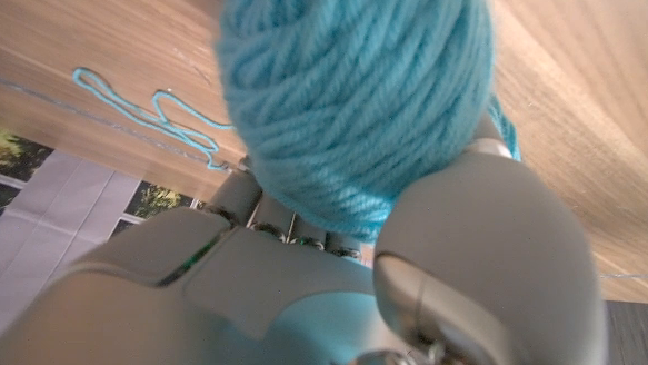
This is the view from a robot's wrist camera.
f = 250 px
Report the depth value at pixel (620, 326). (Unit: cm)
120 centimeters
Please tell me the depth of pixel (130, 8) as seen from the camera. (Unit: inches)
7 inches
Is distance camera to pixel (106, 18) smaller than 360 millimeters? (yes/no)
yes
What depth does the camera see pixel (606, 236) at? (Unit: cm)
28 centimeters
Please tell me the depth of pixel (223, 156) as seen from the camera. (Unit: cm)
35 centimeters
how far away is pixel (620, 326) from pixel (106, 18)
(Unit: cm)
216 centimeters
